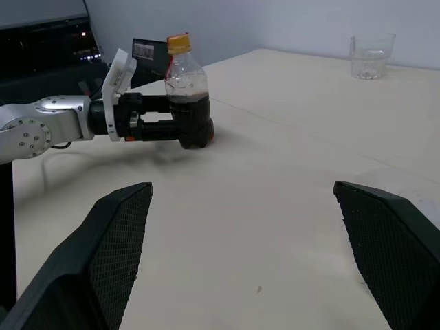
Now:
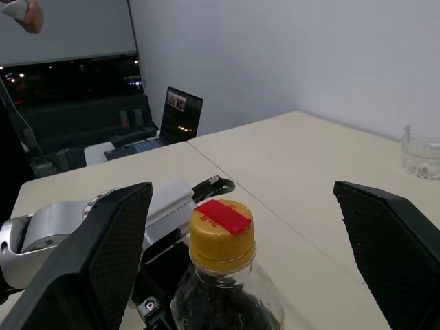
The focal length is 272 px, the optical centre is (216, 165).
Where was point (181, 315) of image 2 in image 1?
moved
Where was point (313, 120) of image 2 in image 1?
[274, 54]
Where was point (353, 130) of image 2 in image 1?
[309, 57]
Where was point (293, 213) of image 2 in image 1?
[268, 110]
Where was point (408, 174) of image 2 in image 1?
[355, 78]
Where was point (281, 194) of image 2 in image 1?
[256, 101]
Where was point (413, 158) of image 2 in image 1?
[358, 64]
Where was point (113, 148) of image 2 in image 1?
hidden
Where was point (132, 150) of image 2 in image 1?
hidden
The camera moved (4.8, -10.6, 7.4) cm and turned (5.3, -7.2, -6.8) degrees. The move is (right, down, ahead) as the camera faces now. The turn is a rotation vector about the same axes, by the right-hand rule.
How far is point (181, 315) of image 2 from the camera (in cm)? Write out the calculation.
In image 1: it moved, so can't triangulate
Depth ≈ 13.0 cm
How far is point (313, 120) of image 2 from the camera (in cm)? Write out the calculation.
In image 1: (274, 54)
Lens distortion: small
With the camera's turn undone = (274, 54) rotated by (-5.3, 7.2, 6.8) degrees = (320, 88)
Shift in y = 88 - 120 = -32 px
Pixels from centre = 88 - 165 = -77 px
Depth = (focal length · move down - pixels from centre · move ahead) / shift = (272 · (-10.6) - (-77) · 7.4) / (-32) = (-2883.2 - (-569.8)) / (-32) = -2313.4 / (-32) = 72.3 cm
